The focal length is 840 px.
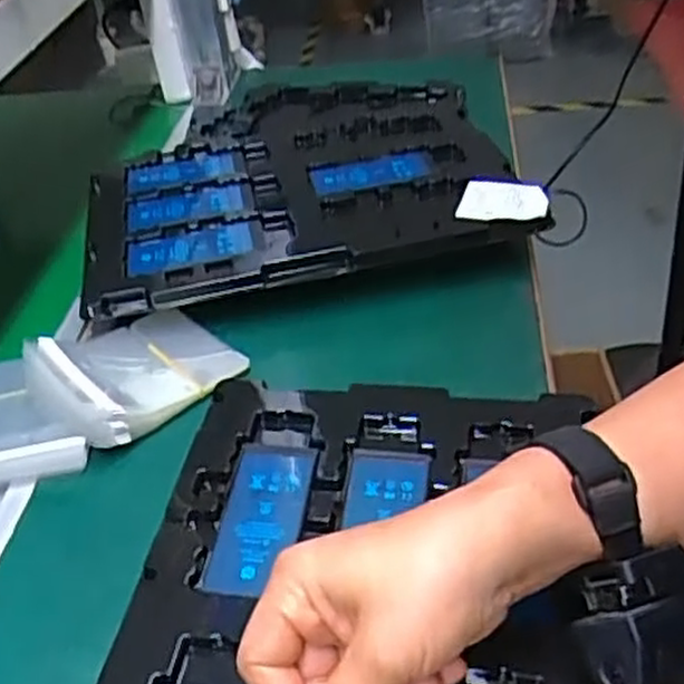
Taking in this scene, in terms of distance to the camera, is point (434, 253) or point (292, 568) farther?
point (434, 253)

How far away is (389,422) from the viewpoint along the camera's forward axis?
0.491m

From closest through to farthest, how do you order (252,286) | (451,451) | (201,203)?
1. (451,451)
2. (252,286)
3. (201,203)

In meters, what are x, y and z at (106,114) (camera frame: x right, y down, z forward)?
(-0.268, -0.260, 0.936)

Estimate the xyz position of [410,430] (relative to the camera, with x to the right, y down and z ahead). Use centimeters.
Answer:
(3.9, 5.0, 48.7)

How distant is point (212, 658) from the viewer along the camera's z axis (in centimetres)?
38.5

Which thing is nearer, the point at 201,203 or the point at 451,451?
the point at 451,451

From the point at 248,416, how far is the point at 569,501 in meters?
0.217

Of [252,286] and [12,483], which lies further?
[252,286]

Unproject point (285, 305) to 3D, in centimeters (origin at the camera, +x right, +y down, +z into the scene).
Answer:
(-4.0, -2.6, 58.0)

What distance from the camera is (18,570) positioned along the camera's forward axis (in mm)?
433

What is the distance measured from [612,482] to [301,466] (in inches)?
6.93

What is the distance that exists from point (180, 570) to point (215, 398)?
0.419 ft

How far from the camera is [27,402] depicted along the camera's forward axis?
1.749ft

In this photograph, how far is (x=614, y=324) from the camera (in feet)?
7.435

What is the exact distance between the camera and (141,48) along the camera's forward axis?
2.991ft

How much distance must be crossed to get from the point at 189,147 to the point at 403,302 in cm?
26.6

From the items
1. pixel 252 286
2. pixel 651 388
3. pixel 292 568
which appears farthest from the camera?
pixel 252 286

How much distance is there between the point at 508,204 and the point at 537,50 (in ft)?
7.530

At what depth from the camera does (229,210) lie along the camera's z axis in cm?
64.8

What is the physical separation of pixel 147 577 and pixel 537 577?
0.624 ft

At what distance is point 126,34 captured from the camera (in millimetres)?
877

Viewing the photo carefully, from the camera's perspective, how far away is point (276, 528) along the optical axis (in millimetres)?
436
